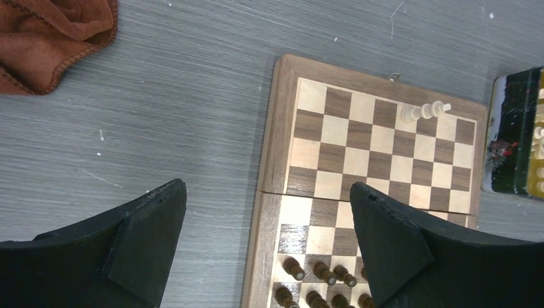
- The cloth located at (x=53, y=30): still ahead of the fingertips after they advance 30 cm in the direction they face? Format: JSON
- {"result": false}
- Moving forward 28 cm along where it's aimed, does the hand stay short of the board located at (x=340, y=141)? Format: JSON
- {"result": false}
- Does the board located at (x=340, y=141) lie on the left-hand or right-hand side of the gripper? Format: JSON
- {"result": "right"}
